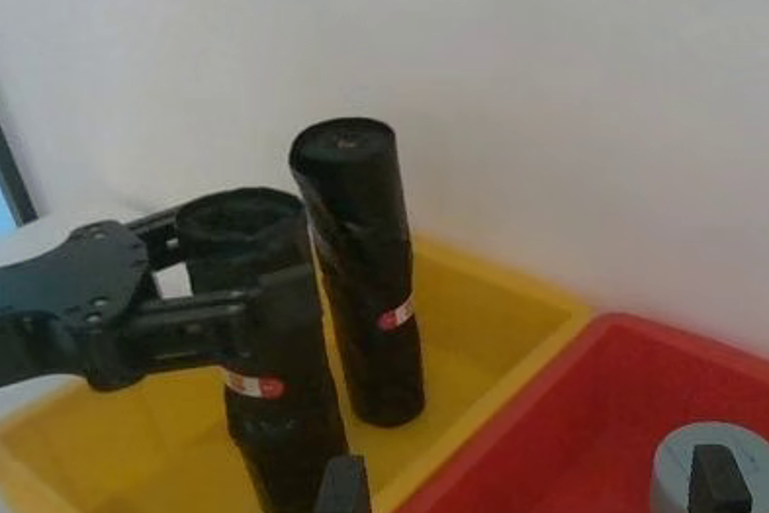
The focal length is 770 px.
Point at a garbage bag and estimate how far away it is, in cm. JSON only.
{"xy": [280, 423], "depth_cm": 33.2}
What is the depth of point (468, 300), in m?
0.449
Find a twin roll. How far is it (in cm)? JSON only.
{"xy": [359, 255], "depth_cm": 36.1}
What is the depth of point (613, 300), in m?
0.423
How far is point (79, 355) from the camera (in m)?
0.238
